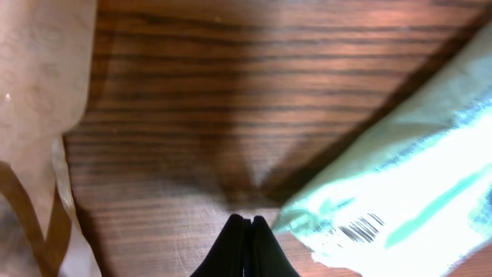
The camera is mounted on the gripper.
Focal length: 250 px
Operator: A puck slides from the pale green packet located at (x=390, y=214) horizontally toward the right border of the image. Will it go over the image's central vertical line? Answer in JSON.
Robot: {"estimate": "no"}
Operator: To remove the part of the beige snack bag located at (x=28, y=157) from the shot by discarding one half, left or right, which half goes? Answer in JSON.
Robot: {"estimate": "left"}
